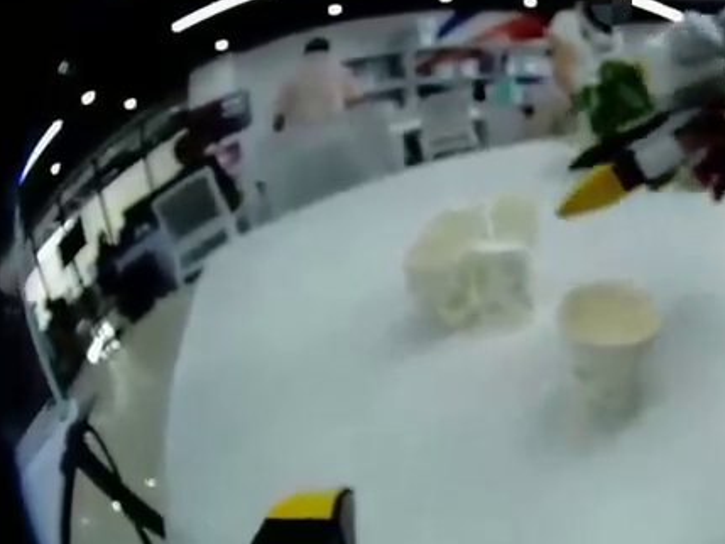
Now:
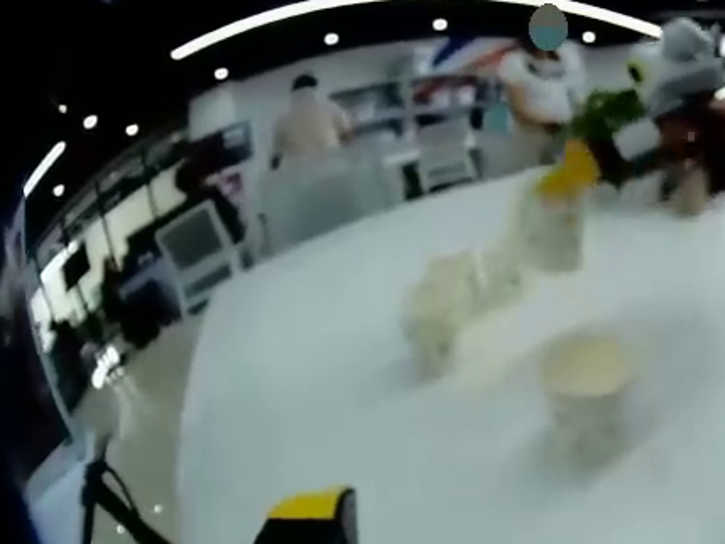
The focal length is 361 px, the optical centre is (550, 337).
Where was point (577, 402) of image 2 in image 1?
[598, 358]
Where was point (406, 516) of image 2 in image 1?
[409, 481]
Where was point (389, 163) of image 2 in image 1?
[391, 131]
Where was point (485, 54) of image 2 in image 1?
[491, 27]
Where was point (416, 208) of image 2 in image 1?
[420, 174]
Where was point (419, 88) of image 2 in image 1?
[423, 60]
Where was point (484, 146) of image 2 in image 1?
[487, 117]
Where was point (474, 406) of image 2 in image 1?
[482, 366]
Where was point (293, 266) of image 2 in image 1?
[292, 230]
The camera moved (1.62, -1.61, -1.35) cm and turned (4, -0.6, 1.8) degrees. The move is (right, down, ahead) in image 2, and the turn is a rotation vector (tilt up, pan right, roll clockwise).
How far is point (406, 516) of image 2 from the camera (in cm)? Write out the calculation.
Same point in image 1: (409, 481)
Lens distortion: too large to triangulate
Estimated depth ~ 24.9 cm
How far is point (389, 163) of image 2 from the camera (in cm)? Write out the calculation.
Same point in image 1: (391, 131)
Lens distortion: too large to triangulate
Estimated depth ~ 241.9 cm
